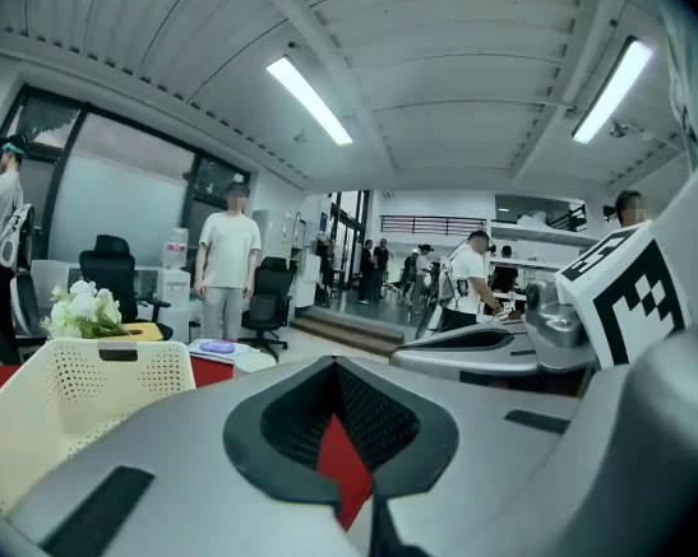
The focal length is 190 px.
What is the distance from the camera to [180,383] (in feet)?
0.823

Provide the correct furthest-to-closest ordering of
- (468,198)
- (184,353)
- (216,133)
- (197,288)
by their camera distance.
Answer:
1. (468,198)
2. (216,133)
3. (197,288)
4. (184,353)

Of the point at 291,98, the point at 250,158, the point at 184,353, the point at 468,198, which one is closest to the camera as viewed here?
the point at 184,353

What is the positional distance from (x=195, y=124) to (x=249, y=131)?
2.457 ft

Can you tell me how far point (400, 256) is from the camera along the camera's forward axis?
518.5cm

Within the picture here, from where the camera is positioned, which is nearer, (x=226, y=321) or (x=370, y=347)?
(x=226, y=321)

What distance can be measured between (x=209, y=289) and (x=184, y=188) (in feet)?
5.806

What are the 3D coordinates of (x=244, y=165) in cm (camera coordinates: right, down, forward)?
(-162.7, -178.3, 246.8)

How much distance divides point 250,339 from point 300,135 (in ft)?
7.888

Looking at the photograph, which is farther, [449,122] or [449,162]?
[449,162]

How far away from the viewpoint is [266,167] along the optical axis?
8.909 feet

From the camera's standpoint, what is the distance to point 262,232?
254.6 centimetres

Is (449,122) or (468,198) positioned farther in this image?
(468,198)

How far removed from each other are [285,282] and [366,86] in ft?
7.540

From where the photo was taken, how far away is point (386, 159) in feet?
7.902

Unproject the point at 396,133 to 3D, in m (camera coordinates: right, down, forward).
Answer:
(0.629, -1.808, 2.027)

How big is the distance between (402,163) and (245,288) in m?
2.877

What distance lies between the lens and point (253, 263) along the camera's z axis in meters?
1.636

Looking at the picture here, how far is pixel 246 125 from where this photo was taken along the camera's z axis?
6.261 feet

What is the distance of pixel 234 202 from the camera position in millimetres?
1362

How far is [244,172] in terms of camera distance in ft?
8.736

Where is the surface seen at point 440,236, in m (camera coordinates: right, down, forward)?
(2.438, -1.081, 4.817)

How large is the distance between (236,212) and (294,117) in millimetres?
1482
